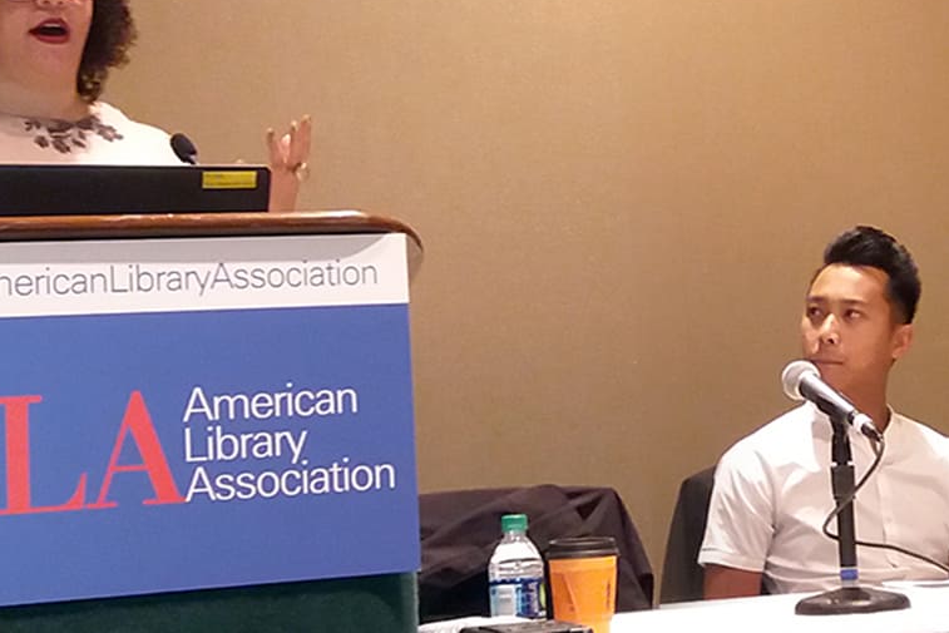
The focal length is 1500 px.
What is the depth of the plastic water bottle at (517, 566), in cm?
222.3
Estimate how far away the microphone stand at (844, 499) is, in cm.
224.0
